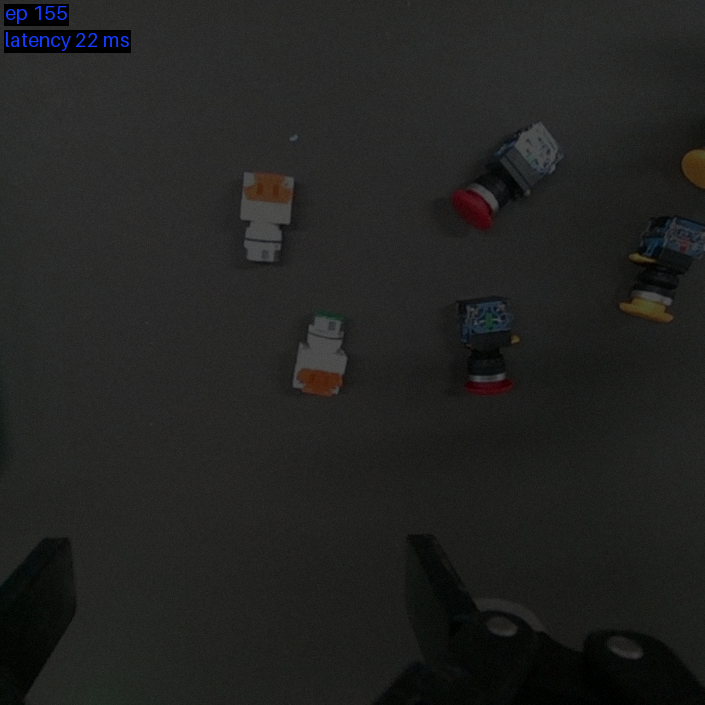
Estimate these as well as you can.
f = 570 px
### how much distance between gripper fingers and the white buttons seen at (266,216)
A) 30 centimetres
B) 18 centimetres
A

